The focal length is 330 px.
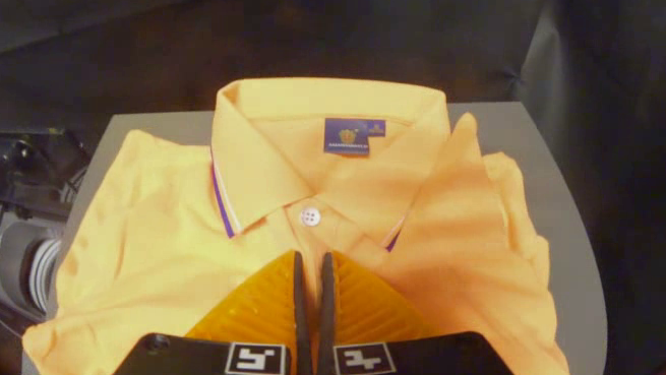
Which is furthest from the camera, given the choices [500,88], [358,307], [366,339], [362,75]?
[362,75]

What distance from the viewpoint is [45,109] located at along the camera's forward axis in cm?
56.9

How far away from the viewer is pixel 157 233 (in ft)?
0.586

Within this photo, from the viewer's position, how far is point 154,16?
1.408 feet

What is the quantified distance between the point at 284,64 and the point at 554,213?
56.8 centimetres

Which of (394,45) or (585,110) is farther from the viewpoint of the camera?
(394,45)

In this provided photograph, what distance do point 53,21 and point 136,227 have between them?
56.6 cm

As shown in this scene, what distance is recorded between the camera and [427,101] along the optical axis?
0.677 ft

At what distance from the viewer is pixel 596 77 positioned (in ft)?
1.111

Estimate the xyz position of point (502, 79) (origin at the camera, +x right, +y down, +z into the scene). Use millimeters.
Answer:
(325, -215, 525)

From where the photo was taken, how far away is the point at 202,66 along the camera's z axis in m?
0.570

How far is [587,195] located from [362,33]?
526mm

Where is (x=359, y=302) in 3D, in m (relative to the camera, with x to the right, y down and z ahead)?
(0.010, 0.050, 0.115)

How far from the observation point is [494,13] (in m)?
0.426

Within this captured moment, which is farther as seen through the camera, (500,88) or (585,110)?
(500,88)

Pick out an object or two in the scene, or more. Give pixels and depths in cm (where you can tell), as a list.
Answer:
- small dark blue label (354, 135)
- white button (310, 216)
- grey tabletop (573, 233): 19.2 cm
- orange polo shirt (146, 253): 17.1 cm
- dark machine (24, 223)

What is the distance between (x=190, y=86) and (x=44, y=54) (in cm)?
36.1

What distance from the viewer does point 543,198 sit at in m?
0.208
